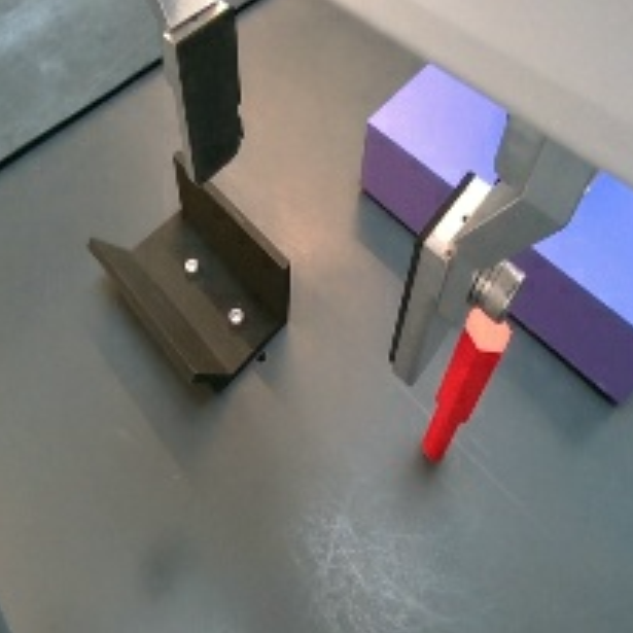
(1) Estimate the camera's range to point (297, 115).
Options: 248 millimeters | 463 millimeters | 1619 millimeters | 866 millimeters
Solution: 463 millimeters
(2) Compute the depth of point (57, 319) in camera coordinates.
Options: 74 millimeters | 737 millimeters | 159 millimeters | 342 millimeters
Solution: 342 millimeters
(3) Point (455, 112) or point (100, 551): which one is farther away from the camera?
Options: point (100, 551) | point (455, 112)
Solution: point (455, 112)
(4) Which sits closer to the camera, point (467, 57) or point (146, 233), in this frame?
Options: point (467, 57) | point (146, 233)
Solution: point (467, 57)
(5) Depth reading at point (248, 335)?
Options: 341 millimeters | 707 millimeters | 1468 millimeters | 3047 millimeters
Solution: 341 millimeters
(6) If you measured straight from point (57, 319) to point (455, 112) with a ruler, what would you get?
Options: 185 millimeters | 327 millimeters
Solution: 327 millimeters
